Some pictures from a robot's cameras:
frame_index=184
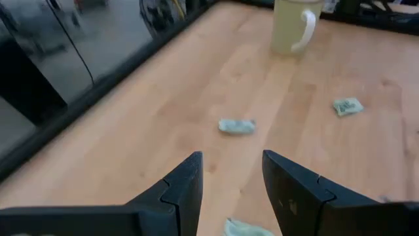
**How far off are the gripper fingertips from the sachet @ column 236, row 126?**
About 238 mm.

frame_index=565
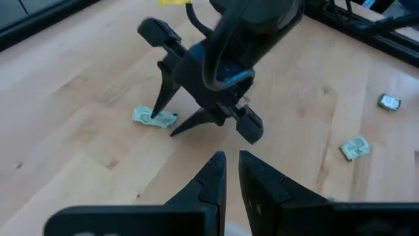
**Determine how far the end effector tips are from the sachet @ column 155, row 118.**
My estimate: 207 mm.

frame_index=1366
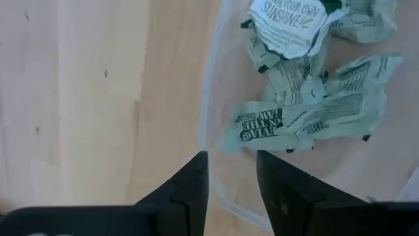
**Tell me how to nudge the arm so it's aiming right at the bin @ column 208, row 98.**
Roughly 12 mm to the left and 18 mm up.

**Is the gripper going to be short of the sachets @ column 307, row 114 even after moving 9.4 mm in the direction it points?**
yes

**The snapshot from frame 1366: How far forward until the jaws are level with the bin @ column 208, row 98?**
Around 53 mm forward.

